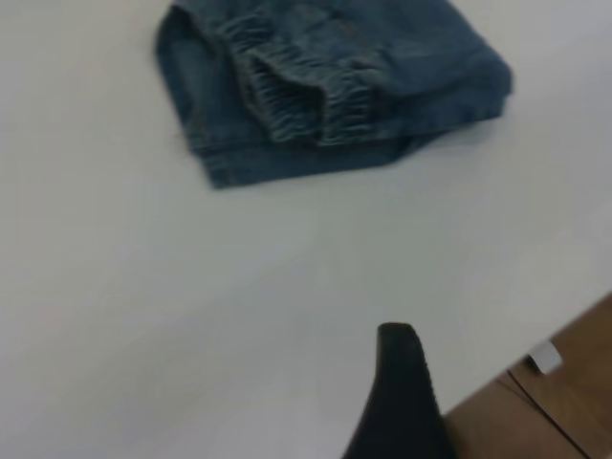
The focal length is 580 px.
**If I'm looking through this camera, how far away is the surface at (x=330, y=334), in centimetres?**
Approx. 43.0 centimetres

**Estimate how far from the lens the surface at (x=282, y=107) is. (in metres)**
Approx. 0.447 metres

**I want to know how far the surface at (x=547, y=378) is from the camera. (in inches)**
Approx. 47.9 inches

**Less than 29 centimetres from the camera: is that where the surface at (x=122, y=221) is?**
No

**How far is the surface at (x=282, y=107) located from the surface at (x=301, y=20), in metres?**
Approx. 0.100 metres

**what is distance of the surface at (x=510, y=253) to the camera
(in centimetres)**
Approx. 46.9 centimetres

